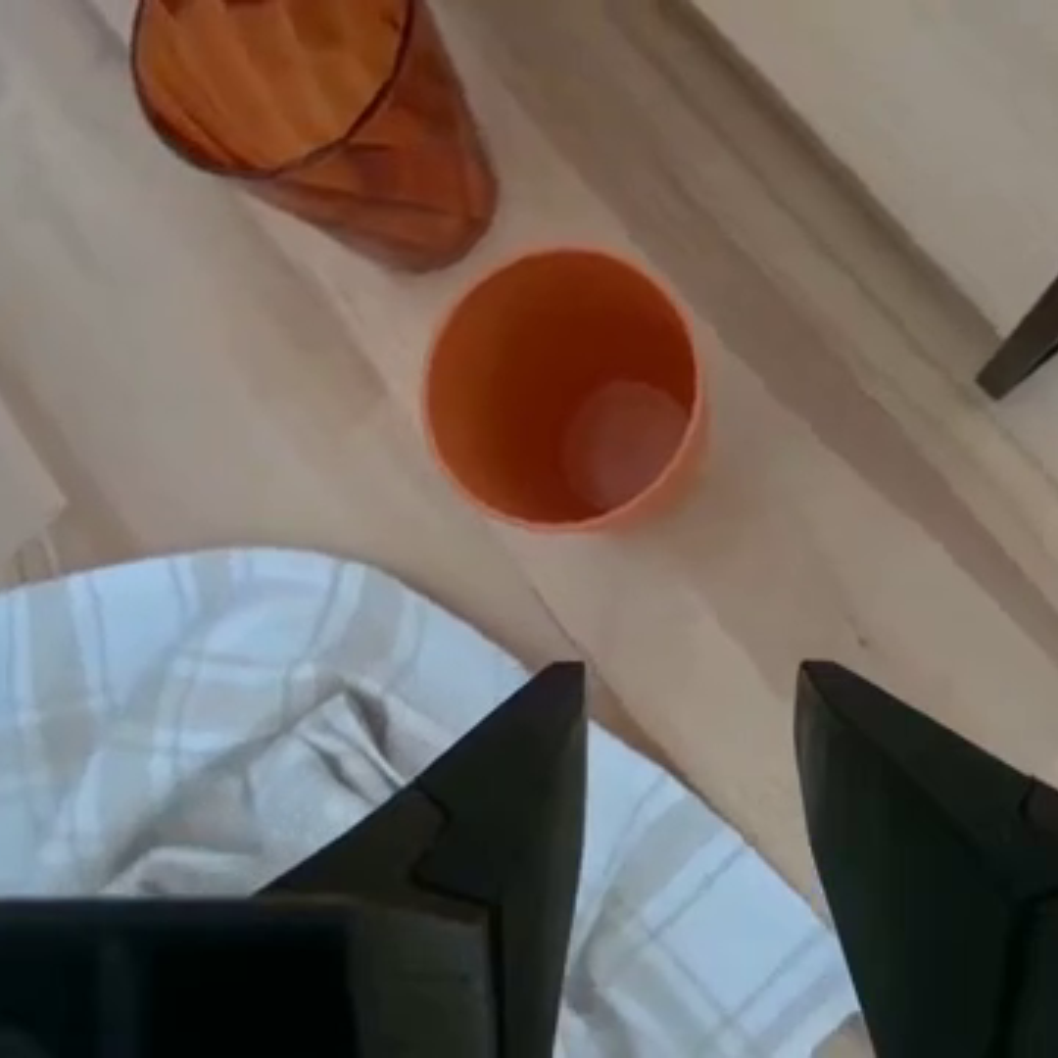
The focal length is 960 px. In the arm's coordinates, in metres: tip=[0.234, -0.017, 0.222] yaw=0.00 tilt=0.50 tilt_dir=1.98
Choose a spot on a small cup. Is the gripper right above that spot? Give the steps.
Small cup: at (562, 389)
Going straight down, the gripper lands at: (788, 654)
Offset right in the image ≈ -0.077 m
Offset up in the image ≈ 0.092 m
Image right, in the arm's axes = (cos(yaw), sin(yaw)) = (cos(0.00), sin(0.00)) = (1.000, 0.000)
Image up, in the arm's axes = (-sin(yaw), cos(yaw)) = (0.000, 1.000)
Move = offset right × image right + offset up × image up = -0.077 × (1.000, 0.000) + 0.092 × (0.000, 1.000) = (-0.077, 0.092) m
New position = tip + move = (0.234, -0.017) + (-0.077, 0.092) = (0.157, 0.075) m
Length of the move = √((-0.077)² + 0.092²) = 0.120 m
Lined up (within 0.02 m)? 0.120 ≥ 0.02, so no
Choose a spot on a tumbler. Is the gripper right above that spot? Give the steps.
Tumbler: at (318, 110)
Going straight down, the gripper lands at: (788, 654)
Offset right in the image ≈ -0.162 m
Offset up in the image ≈ 0.193 m
Image right, in the arm's axes = (cos(yaw), sin(yaw)) = (cos(0.00), sin(0.00)) = (1.000, 0.000)
Image up, in the arm's axes = (-sin(yaw), cos(yaw)) = (0.000, 1.000)
Move = offset right × image right + offset up × image up = -0.162 × (1.000, 0.000) + 0.193 × (0.000, 1.000) = (-0.162, 0.193) m
New position = tip + move = (0.234, -0.017) + (-0.162, 0.193) = (0.072, 0.176) m
Length of the move = √((-0.162)² + 0.193²) = 0.252 m
Lined up (within 0.02 m)? 0.252 ≥ 0.02, so no
